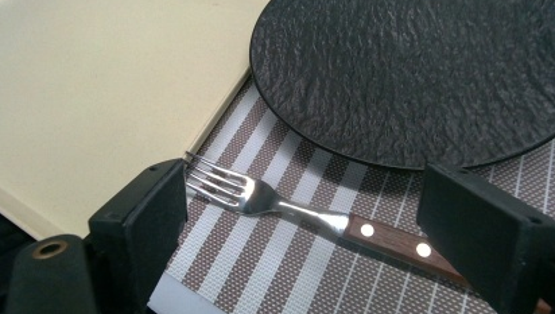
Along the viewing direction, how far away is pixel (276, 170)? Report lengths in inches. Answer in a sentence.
The distance between the lens and pixel (276, 170) is 7.3 inches.
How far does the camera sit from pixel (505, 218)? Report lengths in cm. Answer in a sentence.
The z-distance from the camera to pixel (505, 218) is 6.6 centimeters.
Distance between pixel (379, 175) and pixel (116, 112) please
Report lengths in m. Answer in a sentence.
The Euclidean distance from pixel (379, 175) to pixel (116, 112) measures 0.204 meters.
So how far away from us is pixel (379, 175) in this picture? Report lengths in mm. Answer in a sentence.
The range from the camera to pixel (379, 175) is 174 millimeters.
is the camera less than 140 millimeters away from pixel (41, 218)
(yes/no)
No.
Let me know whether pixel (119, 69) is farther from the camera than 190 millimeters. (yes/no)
Yes.
